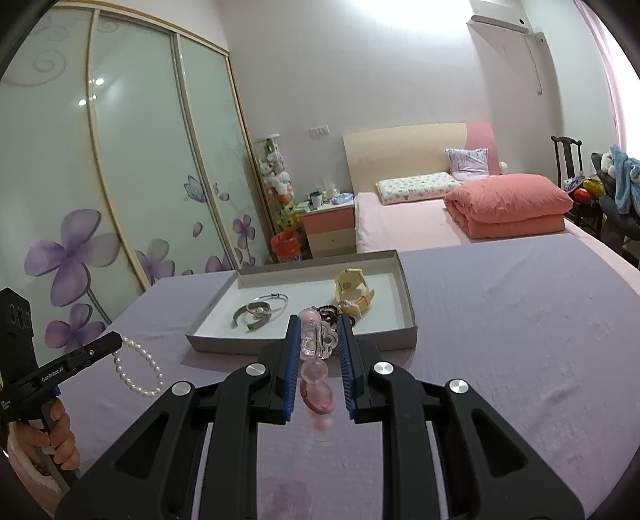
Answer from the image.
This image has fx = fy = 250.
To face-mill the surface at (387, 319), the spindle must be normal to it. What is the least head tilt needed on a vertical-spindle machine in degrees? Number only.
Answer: 1
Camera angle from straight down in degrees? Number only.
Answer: 65
